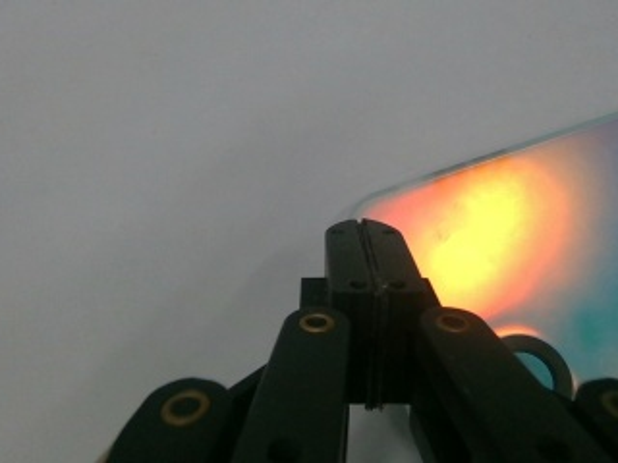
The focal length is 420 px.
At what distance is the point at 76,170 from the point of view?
159mm

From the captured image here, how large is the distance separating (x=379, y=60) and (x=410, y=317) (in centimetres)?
11.6

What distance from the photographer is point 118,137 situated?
0.163m

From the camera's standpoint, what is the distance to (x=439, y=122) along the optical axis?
0.142 m

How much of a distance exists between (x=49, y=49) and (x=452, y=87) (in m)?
0.183

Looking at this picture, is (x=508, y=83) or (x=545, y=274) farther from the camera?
(x=508, y=83)

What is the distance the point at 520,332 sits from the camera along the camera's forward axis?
0.320 ft

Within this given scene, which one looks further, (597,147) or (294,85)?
(294,85)

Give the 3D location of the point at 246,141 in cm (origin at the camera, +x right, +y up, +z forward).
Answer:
(-2.3, 3.2, 15.2)

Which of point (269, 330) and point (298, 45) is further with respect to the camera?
point (298, 45)

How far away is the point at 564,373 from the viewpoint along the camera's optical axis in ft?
0.276

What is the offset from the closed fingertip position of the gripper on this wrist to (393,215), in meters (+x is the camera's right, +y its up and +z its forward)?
(0.014, 0.012, 0.016)

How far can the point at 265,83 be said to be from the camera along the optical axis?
0.164 m

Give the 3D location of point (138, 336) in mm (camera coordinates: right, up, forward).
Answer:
(-51, -31, 125)

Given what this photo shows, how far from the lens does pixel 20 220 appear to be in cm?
15.3

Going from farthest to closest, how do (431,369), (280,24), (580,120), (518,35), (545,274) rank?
(280,24), (518,35), (580,120), (545,274), (431,369)

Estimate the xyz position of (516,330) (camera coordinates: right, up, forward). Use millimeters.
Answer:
(49, -24, 98)

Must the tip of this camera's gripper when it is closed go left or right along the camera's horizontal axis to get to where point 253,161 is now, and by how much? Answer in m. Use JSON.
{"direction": "left", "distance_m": 0.031}

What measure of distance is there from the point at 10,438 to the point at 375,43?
17.8cm

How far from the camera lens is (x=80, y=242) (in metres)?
0.144

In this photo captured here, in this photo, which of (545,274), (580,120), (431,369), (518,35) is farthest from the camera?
(518,35)

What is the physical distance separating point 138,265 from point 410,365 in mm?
95

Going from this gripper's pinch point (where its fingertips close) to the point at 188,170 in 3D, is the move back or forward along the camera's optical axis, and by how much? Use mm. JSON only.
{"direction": "forward", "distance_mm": 37}

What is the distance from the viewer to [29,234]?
149 millimetres

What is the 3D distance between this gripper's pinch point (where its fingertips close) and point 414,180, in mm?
38

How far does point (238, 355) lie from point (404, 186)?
0.236 feet
